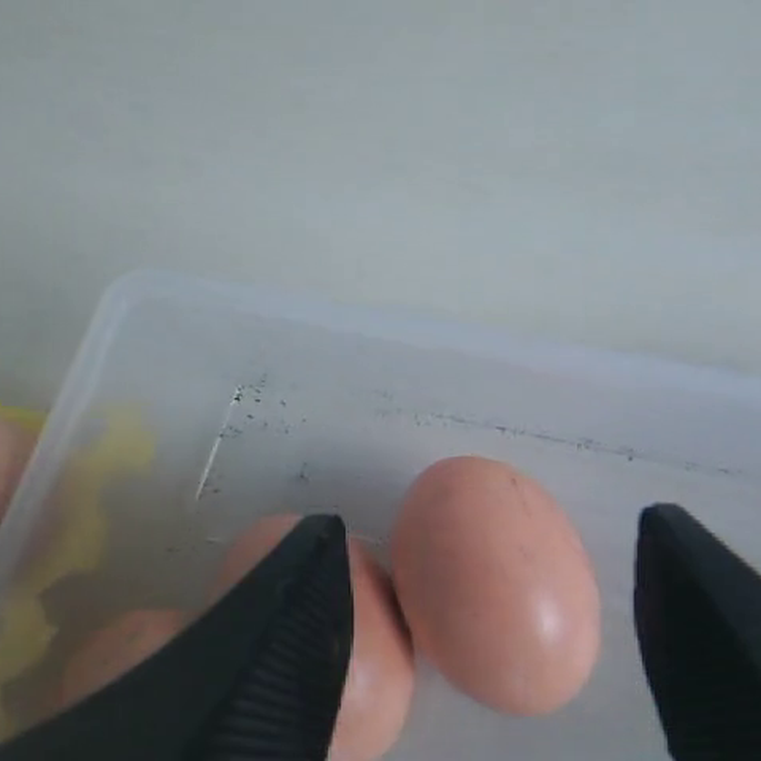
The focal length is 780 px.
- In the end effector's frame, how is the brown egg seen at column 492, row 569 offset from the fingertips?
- Right 0.1 centimeters, down 2.7 centimeters, forward 3.6 centimeters
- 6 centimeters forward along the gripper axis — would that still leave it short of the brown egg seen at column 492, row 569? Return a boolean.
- False
